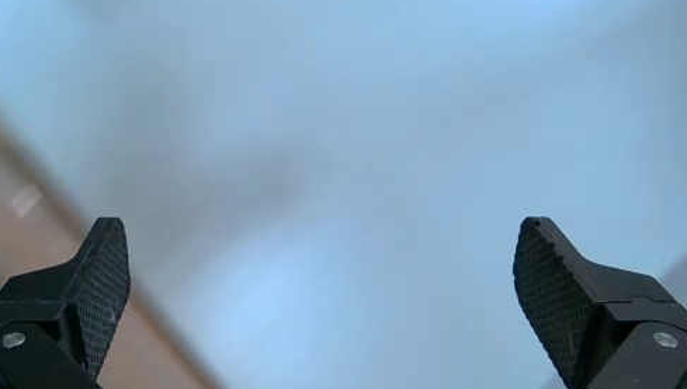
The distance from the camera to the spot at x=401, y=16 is 0.452 m.
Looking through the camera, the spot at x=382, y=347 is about 0.478 m away.
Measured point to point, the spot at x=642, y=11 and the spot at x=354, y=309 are 0.320 m apart.
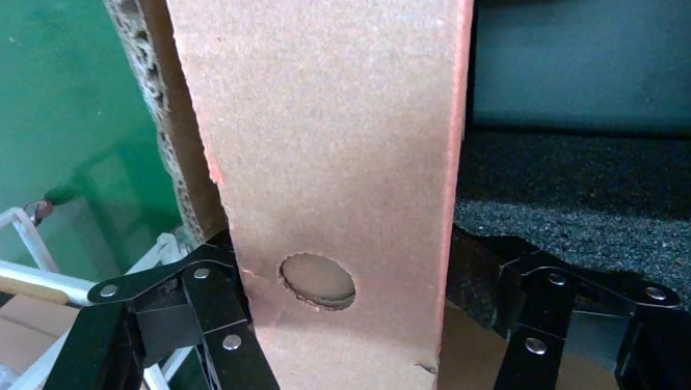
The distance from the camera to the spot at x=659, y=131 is 0.327 m.
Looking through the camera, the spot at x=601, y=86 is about 0.322 m away.
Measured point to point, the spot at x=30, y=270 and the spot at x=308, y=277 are 1.423 m apart.
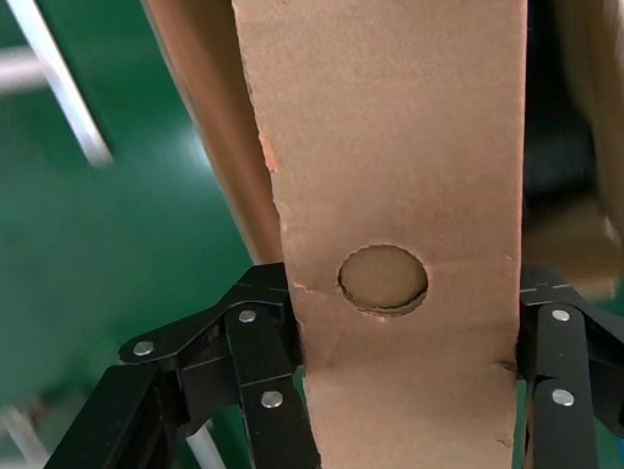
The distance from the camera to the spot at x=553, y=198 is 0.534 m.
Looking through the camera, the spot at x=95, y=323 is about 1.749 m away.
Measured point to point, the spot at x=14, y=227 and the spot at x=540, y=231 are 1.550 m apart.
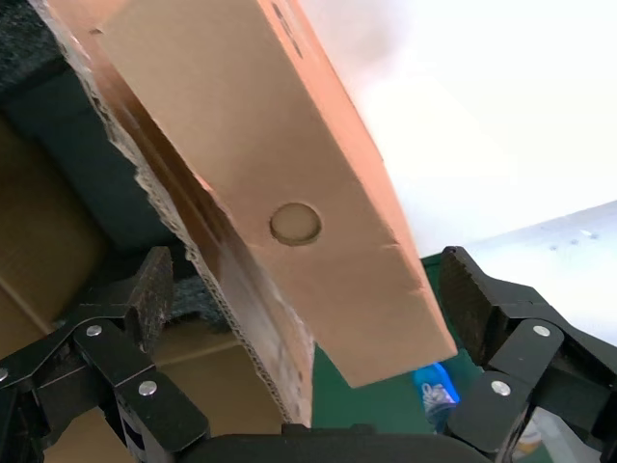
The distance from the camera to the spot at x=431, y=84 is 0.381 m.
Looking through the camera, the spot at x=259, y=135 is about 0.137 m away.
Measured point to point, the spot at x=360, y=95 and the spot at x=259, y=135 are 0.270 m apart.
